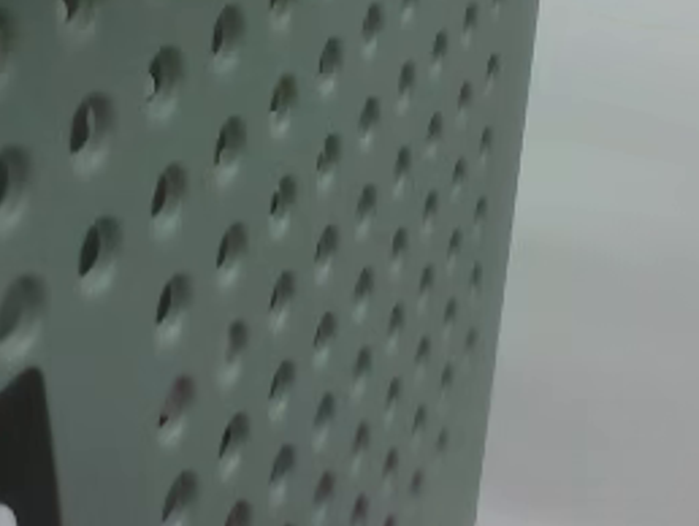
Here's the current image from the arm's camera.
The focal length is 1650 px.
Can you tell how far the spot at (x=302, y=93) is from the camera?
6.0 inches
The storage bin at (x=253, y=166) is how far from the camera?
5.7 inches
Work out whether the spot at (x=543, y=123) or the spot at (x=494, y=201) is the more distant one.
The spot at (x=543, y=123)
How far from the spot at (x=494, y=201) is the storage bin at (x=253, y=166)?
3.3 inches
